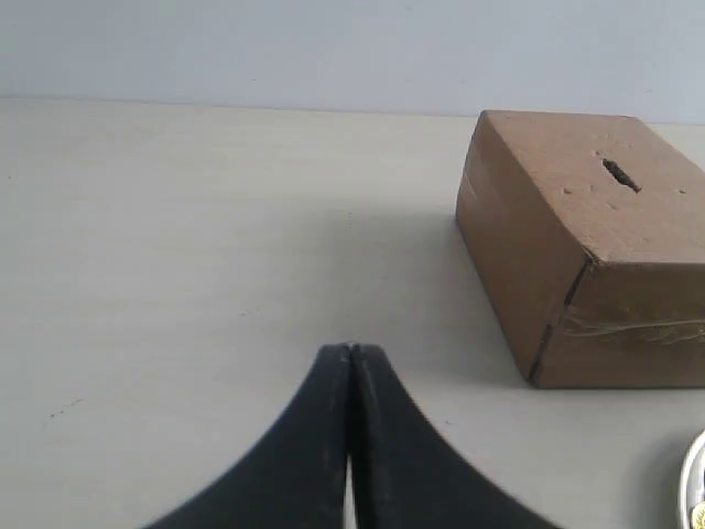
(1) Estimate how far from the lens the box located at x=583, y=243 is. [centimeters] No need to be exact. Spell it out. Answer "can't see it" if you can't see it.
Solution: Twenty-nine centimetres
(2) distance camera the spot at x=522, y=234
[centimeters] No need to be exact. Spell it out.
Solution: Thirty-five centimetres
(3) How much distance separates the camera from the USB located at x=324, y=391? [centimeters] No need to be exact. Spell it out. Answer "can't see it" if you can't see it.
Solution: can't see it
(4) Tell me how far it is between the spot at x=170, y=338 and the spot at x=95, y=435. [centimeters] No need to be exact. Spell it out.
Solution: Seven centimetres
